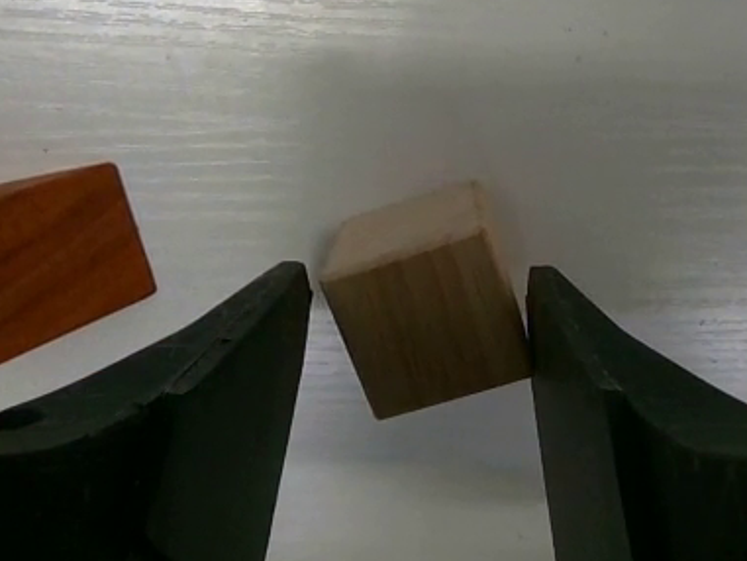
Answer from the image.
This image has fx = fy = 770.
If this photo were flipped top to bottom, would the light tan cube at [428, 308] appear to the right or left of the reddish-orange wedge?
right
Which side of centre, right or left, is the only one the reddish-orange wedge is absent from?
right
